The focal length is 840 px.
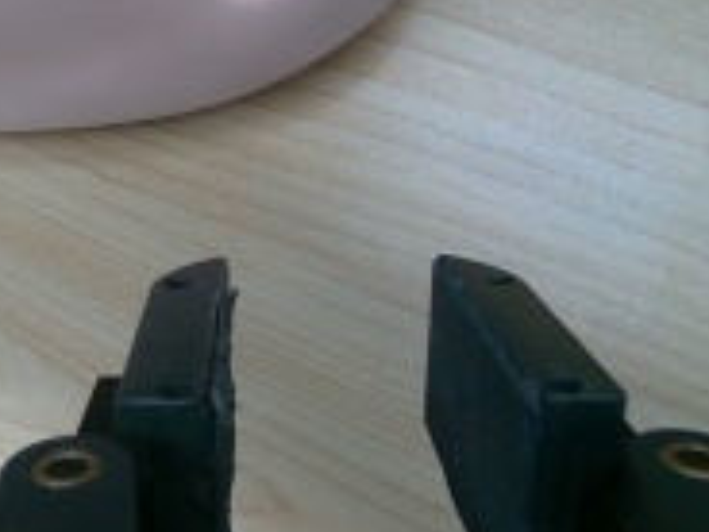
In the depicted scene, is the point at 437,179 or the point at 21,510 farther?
the point at 437,179

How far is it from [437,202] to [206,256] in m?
0.059

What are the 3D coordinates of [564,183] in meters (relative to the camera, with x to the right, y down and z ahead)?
(0.051, -0.020, 0.214)

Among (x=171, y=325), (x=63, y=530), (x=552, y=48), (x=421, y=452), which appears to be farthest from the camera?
(x=552, y=48)

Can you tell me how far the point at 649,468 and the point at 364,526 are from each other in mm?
126

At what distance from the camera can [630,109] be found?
0.219m

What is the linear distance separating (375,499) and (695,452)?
0.124m

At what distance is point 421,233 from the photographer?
0.209m

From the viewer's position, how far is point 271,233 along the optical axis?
0.206 metres

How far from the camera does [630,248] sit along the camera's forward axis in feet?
0.692

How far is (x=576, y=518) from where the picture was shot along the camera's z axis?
0.264ft

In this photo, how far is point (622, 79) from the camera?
221mm

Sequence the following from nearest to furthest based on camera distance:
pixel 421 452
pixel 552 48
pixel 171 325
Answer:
pixel 171 325 < pixel 421 452 < pixel 552 48

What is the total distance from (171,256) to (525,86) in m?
0.100

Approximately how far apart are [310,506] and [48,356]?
72mm

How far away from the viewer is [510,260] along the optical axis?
0.208 m

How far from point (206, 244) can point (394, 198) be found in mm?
48

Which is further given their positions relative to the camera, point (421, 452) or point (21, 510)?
point (421, 452)

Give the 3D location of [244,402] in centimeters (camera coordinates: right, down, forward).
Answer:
(-2.6, 3.2, 19.6)

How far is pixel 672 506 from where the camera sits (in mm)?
70

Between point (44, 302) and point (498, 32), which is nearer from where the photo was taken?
point (44, 302)

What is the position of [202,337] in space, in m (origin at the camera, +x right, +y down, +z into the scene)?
(-0.016, 0.008, 0.089)

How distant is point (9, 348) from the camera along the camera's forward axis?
19.6 cm
